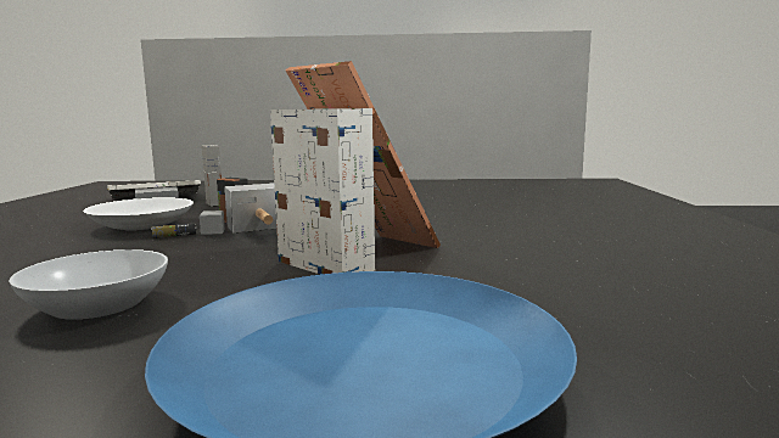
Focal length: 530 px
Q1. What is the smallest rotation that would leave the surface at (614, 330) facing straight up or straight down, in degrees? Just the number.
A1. 0

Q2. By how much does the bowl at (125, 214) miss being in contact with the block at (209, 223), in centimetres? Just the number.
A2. 3.8

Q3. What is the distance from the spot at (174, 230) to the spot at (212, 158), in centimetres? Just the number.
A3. 23.0

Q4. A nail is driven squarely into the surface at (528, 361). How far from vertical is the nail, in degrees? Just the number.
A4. 34

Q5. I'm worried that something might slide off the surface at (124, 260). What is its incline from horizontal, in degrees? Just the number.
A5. 62

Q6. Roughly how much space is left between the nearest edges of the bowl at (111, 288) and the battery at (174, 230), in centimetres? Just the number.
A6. 17.1

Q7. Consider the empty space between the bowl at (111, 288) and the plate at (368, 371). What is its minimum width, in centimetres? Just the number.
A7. 8.3

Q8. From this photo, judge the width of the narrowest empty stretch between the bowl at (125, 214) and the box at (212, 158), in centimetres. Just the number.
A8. 8.0

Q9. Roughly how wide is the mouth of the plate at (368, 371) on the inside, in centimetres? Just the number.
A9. 23.0

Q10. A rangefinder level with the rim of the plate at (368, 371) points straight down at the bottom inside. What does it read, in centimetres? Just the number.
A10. 2.0

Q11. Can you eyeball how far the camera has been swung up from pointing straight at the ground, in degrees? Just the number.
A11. 78

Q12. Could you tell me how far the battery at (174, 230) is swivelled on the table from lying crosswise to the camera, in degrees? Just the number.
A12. 24

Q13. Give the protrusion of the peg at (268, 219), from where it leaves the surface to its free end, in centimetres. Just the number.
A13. 4.9

